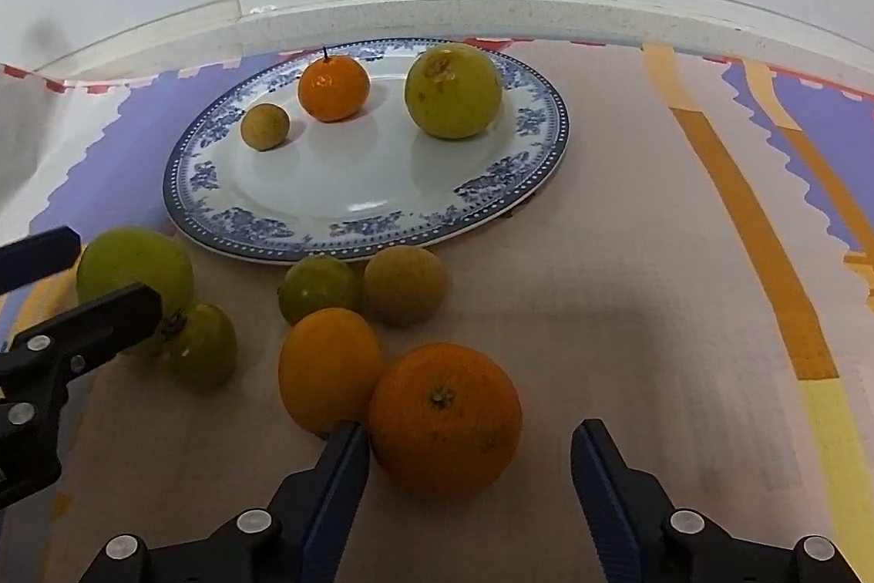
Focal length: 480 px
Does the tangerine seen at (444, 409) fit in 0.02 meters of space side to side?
no
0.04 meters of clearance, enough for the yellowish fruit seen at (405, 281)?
yes
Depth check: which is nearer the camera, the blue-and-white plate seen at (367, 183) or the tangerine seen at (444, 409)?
the tangerine
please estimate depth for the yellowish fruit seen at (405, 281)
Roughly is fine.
0.16 meters
